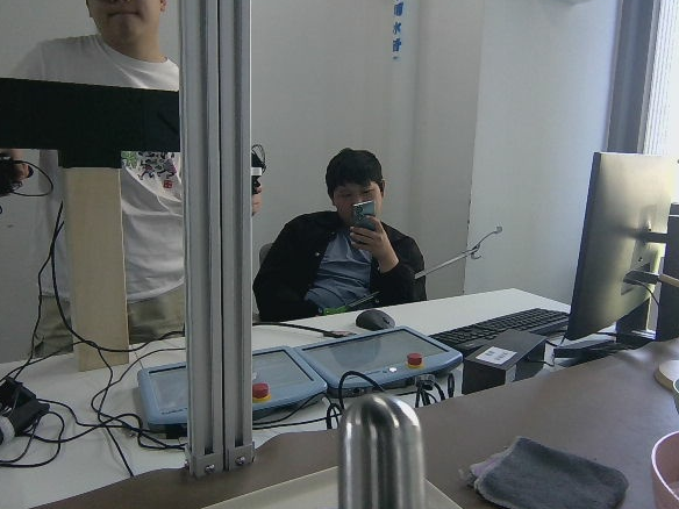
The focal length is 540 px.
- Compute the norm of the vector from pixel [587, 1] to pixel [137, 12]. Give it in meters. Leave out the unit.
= 2.17
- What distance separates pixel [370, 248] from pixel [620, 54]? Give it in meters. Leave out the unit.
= 1.93
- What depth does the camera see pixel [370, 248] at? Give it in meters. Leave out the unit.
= 1.72
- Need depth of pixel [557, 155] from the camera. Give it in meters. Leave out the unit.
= 2.61
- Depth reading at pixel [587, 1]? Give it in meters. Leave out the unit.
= 2.52
